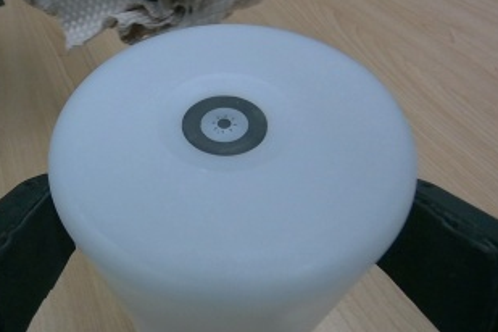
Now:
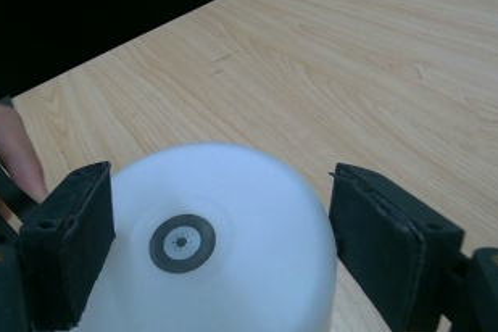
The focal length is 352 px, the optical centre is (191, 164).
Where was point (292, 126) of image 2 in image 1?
hidden
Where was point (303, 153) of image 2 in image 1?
hidden
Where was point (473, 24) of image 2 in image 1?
out of view
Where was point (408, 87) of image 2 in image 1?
[439, 49]
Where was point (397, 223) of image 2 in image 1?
on the gripper
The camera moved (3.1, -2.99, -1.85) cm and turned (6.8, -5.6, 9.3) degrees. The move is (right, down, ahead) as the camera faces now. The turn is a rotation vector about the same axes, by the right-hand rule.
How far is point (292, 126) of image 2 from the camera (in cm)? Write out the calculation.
Same point in image 1: hidden, so can't triangulate
Estimated depth ≈ 29.3 cm
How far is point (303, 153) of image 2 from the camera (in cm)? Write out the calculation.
Same point in image 1: hidden, so can't triangulate
Estimated depth ≈ 26.9 cm
